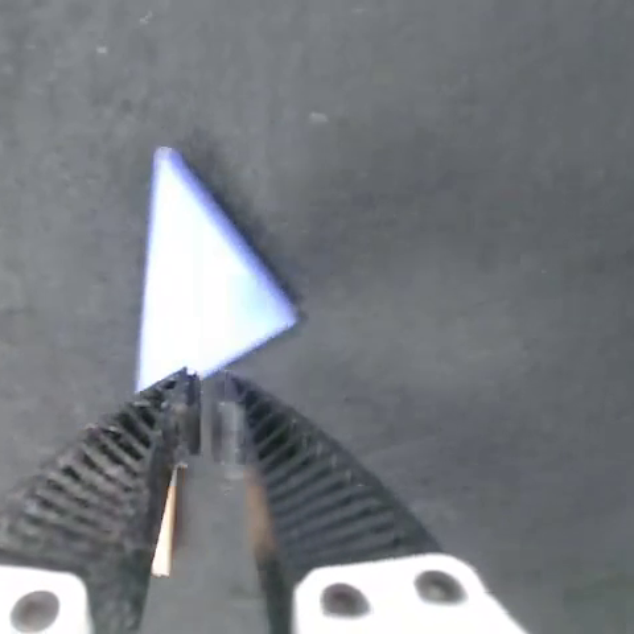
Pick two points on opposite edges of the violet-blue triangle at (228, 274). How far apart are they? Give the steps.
Physical span ≈ 3.3 cm
Edges: (144, 268), (274, 278)
Apparent span = √((274 − 144)² + (278 − 268)²) = 130 px
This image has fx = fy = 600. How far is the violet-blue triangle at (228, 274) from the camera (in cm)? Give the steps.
Distance = focal length × physical span / apparent span = 600 × 3.3 / 130 = 15.2 cm
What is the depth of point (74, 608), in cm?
7.1
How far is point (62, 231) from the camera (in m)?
0.147
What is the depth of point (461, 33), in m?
0.126
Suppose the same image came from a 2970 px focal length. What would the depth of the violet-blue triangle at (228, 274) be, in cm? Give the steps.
Distance = focal length × physical span / apparent span = 2970 × 3.3 / 130 = 75.4 cm
